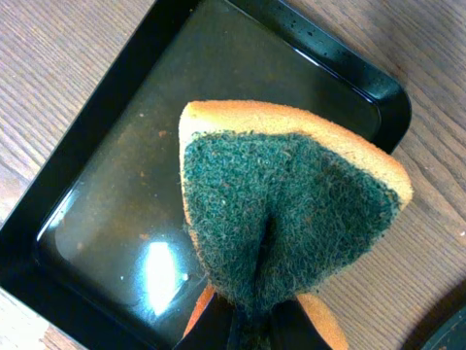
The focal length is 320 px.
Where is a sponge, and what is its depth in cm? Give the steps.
Position in the image: (296, 192)
Edge pixels: (225, 101), (336, 270)
Apparent size = sqrt((336 - 225)**2 + (270 - 101)**2) = 202 px
Actual size ~ 4.6 cm
Distance = focal length * actual size / apparent size = 320 * 4.6 / 202 = 7.3 cm
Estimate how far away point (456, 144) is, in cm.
24.8
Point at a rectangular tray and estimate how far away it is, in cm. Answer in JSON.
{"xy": [91, 258], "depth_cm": 25.6}
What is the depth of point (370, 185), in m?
0.067
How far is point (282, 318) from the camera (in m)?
0.066
